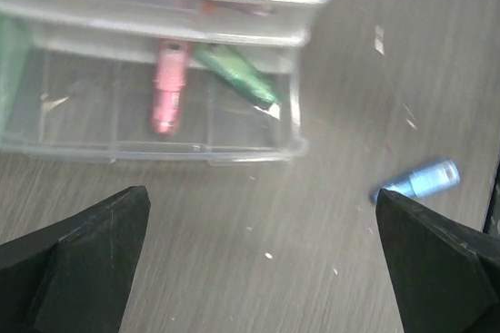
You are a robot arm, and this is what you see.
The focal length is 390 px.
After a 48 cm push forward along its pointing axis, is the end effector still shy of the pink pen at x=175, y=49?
No
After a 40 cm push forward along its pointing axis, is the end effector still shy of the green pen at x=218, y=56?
No
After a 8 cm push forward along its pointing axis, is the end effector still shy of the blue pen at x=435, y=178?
Yes
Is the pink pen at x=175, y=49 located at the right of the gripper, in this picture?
No
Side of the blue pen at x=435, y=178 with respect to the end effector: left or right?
Pretty sure it's right.
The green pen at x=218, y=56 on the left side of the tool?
Yes
